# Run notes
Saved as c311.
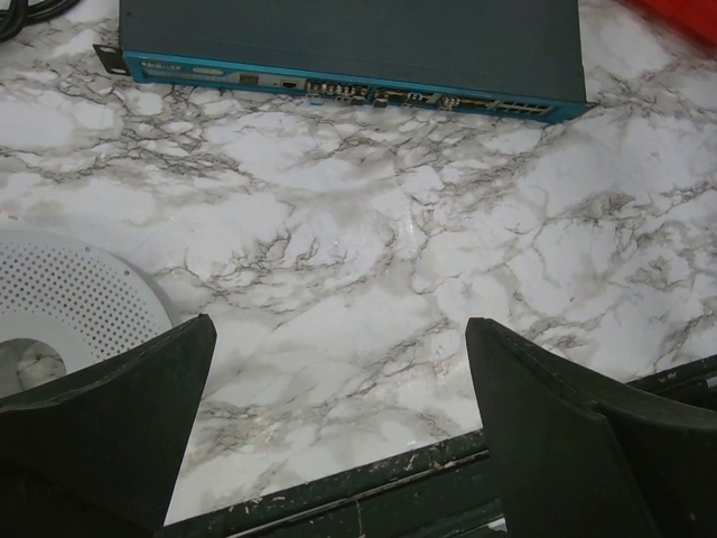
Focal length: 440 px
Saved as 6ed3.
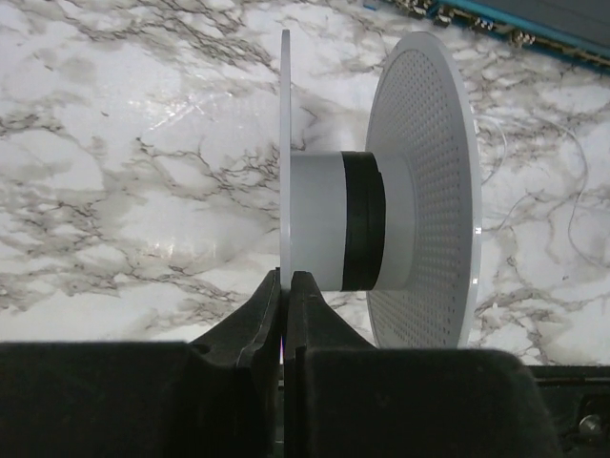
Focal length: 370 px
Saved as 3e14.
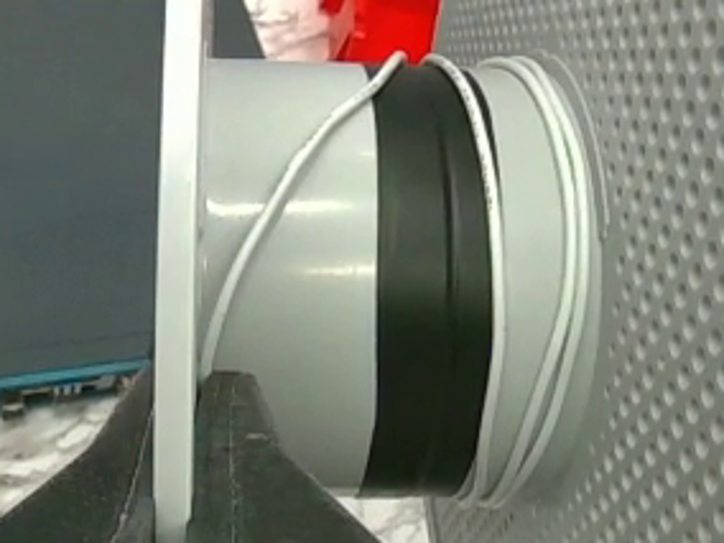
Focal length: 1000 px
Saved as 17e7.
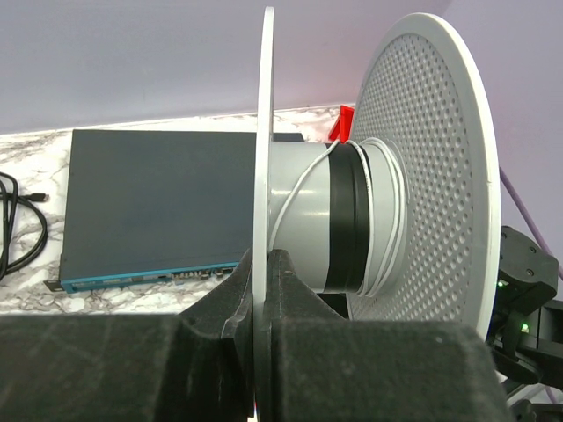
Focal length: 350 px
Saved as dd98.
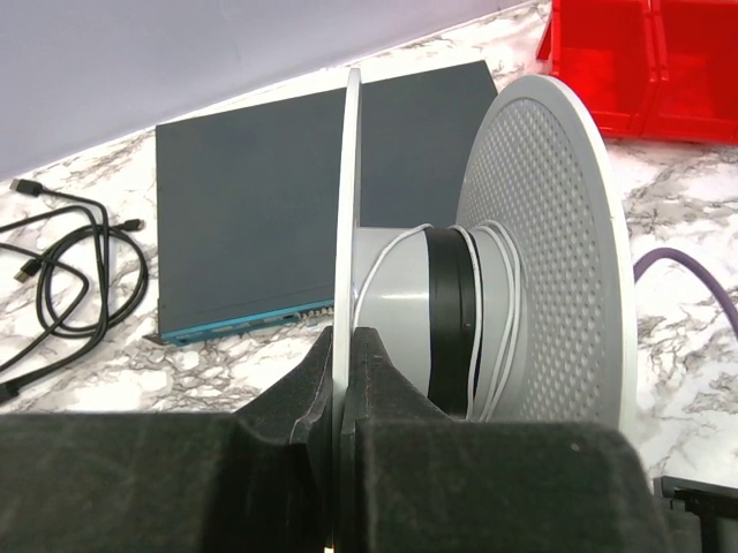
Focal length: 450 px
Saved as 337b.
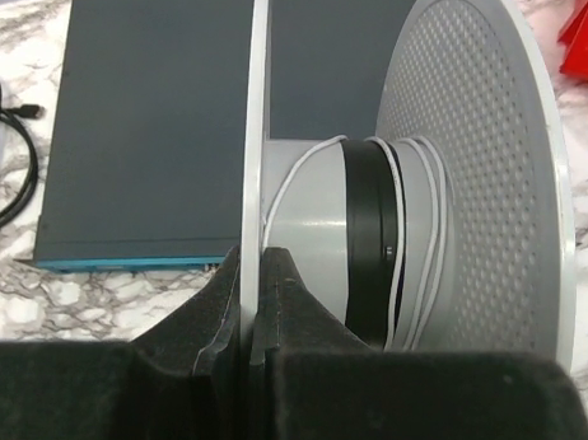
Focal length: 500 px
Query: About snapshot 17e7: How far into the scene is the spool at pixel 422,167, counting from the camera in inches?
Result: 5.2 in.
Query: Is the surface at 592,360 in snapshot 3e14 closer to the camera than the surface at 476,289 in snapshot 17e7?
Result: No.
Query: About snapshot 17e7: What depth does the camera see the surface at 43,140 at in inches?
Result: 24.8 in.
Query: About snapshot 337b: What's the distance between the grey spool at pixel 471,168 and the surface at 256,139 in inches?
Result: 2.9 in.
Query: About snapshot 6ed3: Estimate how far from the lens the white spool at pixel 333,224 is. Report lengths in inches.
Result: 6.9 in.
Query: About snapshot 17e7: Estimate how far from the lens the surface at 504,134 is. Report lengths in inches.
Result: 29.0 in.
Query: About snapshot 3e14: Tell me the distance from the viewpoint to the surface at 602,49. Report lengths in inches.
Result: 6.1 in.
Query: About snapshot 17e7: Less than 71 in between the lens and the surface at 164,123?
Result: Yes.
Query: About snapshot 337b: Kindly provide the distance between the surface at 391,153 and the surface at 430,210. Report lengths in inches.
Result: 1.0 in.
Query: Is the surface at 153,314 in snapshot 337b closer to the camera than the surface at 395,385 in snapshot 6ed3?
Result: No.
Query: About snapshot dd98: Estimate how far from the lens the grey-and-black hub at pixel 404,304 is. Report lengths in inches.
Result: 6.2 in.
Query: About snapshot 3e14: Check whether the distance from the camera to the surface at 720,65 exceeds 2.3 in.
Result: Yes.
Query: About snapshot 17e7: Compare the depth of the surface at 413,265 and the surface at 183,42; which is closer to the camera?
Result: The surface at 413,265.
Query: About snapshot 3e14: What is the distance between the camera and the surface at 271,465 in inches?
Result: 4.1 in.
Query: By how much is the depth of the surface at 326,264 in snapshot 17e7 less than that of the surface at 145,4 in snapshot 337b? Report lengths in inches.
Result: 13.3 in.
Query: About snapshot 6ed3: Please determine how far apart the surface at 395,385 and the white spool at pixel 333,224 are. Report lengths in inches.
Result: 5.7 in.
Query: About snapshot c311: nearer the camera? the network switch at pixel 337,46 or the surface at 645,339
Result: The network switch at pixel 337,46.
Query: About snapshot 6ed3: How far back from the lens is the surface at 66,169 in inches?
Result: 12.8 in.
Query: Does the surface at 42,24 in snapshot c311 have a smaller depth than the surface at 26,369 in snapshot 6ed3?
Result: No.
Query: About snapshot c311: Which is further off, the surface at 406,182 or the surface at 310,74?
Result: The surface at 406,182.
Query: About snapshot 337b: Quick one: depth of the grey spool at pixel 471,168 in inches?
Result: 5.8 in.
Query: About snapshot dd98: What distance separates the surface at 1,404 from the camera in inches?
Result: 20.0 in.
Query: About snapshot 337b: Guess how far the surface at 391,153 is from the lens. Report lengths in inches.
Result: 6.8 in.
